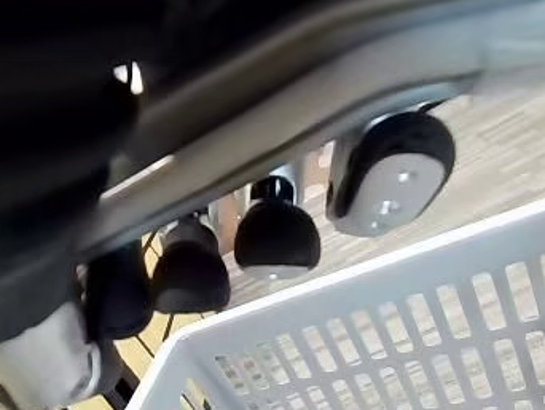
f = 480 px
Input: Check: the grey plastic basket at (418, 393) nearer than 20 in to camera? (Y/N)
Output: Y
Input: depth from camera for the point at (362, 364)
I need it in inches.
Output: 11.8 in or so.
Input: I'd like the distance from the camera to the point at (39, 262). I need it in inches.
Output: The depth is 2.4 in.
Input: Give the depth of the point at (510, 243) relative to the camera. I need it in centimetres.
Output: 26.2 cm.
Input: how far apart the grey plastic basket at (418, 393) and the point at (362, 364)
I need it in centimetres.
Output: I get 3.6 cm.
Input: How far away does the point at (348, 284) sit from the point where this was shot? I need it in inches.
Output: 11.2 in or so.
